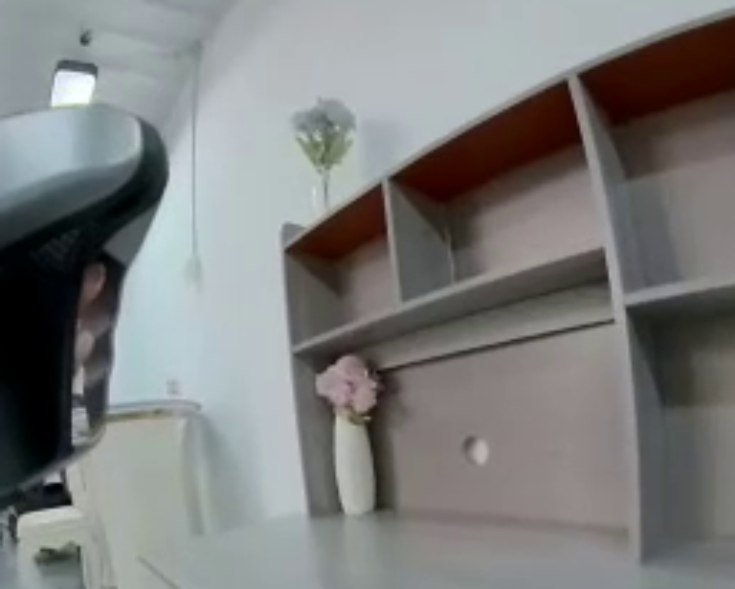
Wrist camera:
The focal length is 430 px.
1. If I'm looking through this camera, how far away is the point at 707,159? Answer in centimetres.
46.9 centimetres
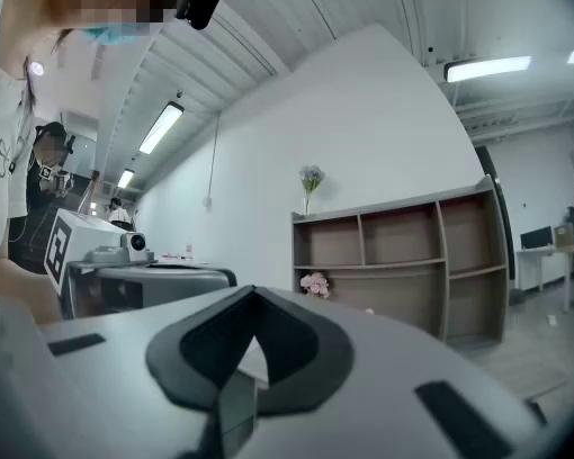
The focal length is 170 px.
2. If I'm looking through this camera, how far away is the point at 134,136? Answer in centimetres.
180.8 centimetres
